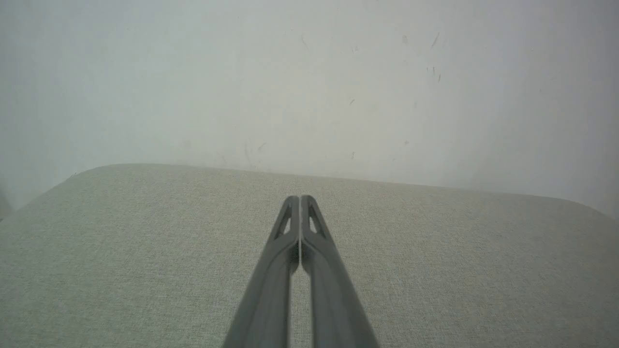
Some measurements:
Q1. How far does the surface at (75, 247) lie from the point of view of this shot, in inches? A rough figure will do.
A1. 10 in

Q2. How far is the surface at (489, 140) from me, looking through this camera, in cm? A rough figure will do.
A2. 58 cm

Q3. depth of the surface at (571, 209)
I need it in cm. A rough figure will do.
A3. 47 cm

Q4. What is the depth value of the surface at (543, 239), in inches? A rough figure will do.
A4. 13 in

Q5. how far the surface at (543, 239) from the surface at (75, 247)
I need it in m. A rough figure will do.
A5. 0.61 m

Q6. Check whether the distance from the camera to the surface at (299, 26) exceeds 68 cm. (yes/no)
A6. No

